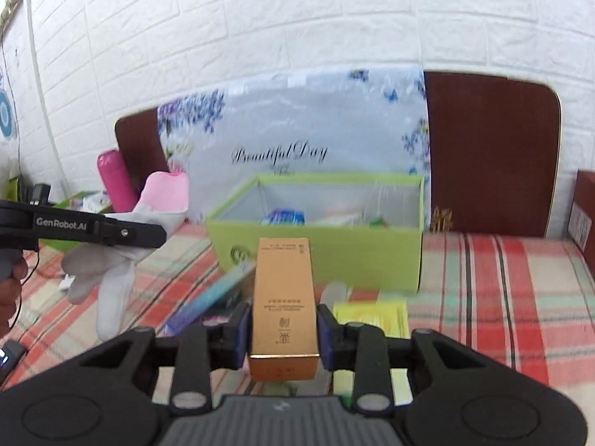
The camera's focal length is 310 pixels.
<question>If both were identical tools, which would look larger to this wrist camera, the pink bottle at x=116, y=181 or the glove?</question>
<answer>the glove</answer>
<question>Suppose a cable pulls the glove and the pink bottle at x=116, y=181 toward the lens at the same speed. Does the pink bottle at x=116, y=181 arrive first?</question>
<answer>no</answer>
